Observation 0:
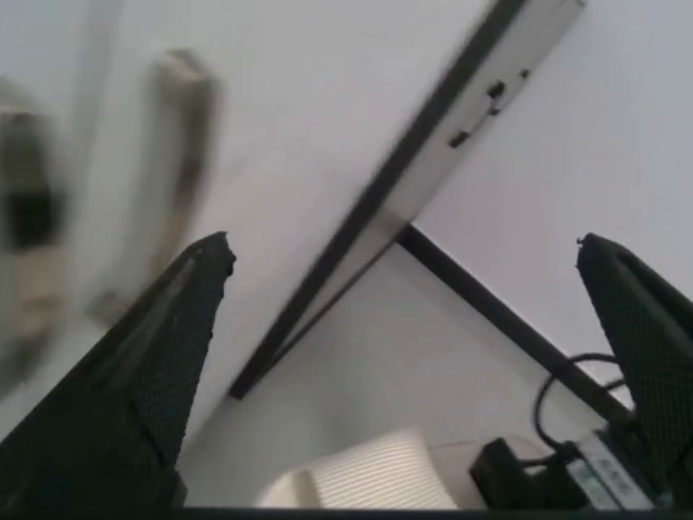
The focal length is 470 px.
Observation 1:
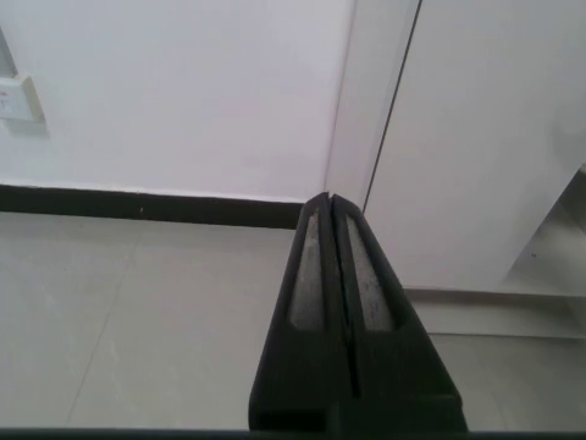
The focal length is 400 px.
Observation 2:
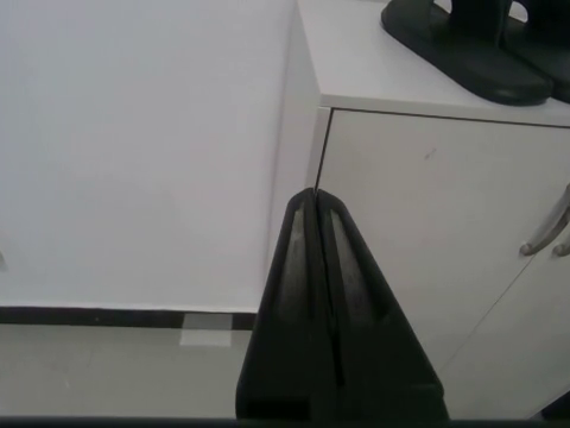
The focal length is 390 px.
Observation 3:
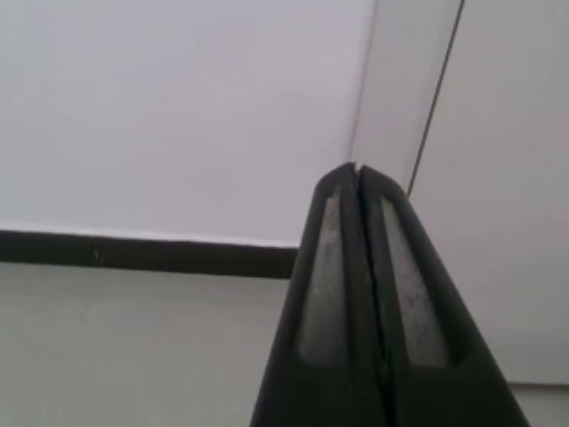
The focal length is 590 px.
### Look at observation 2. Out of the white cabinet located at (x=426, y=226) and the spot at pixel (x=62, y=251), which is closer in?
the white cabinet located at (x=426, y=226)

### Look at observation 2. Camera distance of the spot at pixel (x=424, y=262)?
approx. 0.440 m

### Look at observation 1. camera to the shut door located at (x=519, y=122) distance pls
approx. 0.490 m

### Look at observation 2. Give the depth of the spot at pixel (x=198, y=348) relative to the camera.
approx. 0.991 m

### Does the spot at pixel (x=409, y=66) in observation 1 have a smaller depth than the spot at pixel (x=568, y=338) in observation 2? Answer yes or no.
yes

